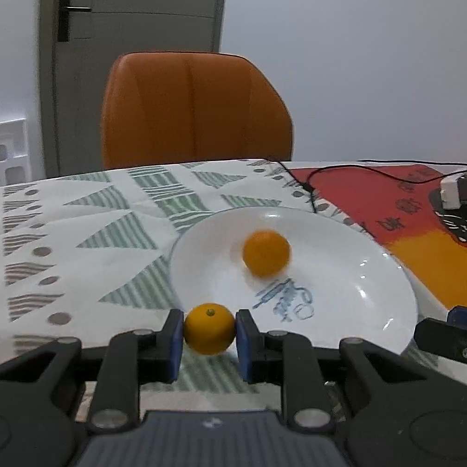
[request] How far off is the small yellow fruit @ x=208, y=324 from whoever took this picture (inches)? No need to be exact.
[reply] 5 in from the camera.
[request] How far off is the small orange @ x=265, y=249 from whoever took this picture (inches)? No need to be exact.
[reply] 12 in from the camera.
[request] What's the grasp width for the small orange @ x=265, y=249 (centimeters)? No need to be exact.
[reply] 4 cm wide.
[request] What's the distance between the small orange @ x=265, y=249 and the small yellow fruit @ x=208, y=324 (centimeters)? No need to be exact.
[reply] roughly 17 cm
